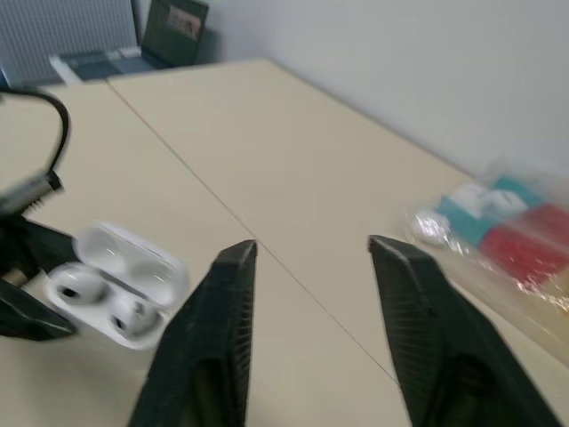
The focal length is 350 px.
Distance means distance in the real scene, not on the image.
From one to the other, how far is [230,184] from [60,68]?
2.903ft

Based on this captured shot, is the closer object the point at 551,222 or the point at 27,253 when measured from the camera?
the point at 27,253

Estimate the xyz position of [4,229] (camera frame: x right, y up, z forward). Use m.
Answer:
(-0.146, -0.007, 0.178)

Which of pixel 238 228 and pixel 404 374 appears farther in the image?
pixel 238 228

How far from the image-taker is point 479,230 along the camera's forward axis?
0.41 meters

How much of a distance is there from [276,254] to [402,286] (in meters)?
0.31

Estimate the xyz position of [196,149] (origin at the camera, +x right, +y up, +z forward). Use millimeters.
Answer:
(-134, 96, 515)

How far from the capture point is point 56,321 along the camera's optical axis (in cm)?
13.6

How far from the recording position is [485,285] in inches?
15.24

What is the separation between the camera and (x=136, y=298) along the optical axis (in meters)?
0.13

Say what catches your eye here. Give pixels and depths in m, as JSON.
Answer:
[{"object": "case", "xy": [120, 289], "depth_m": 0.139}]

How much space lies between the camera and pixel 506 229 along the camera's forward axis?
1.341ft

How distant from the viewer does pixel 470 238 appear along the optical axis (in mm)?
411

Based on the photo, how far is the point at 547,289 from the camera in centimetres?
37.6

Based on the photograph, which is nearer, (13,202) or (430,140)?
(13,202)

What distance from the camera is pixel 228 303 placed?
0.07 m

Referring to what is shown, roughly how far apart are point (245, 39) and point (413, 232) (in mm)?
694

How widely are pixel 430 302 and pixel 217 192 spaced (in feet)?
1.33
